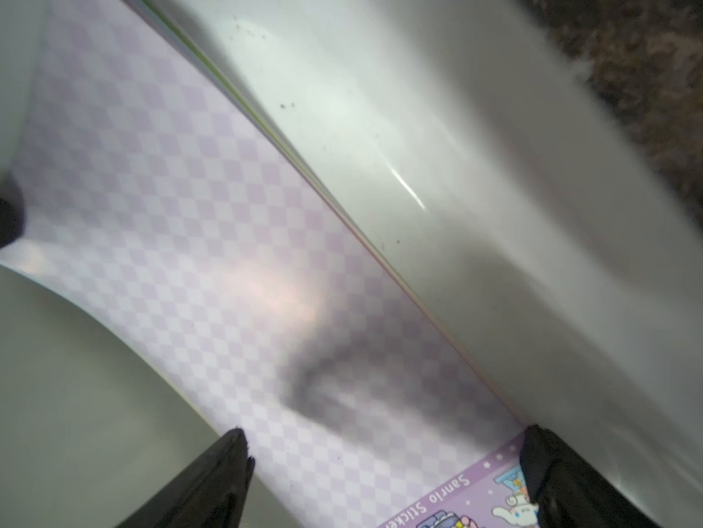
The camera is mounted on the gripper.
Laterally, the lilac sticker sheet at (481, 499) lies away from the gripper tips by 35 mm to the right.
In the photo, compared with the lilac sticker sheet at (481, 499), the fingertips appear higher.
